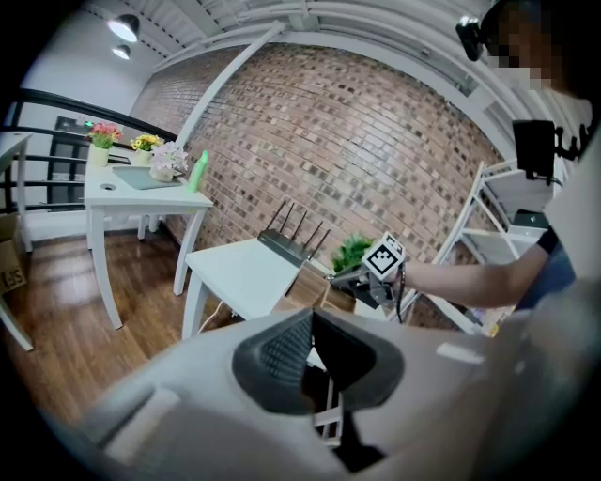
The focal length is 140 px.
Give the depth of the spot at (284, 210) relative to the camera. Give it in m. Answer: Roughly 0.856 m.
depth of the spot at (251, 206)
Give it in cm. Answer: Roughly 89.9 cm.
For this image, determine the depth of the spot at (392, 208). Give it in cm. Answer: Roughly 72.4 cm.
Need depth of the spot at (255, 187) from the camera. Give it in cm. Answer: Roughly 87.6 cm.
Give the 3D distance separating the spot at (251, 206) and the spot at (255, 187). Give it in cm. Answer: Roughly 12.8 cm.
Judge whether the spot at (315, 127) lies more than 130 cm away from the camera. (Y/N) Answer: N.
